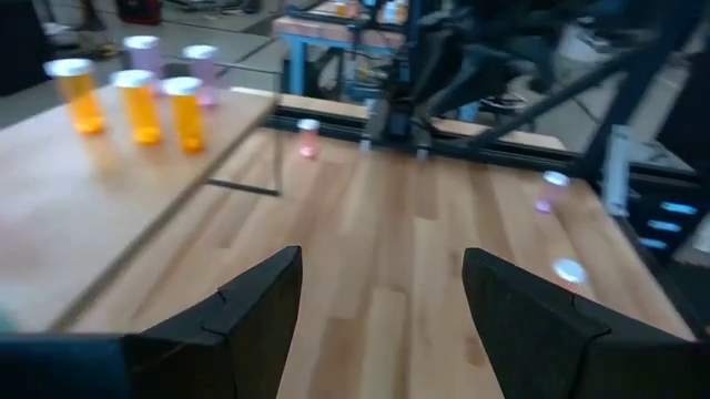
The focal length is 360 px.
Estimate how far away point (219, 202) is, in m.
0.507
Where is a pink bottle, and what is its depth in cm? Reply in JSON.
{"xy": [201, 53], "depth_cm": 37.5}
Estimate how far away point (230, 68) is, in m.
3.296
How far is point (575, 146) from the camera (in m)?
0.684
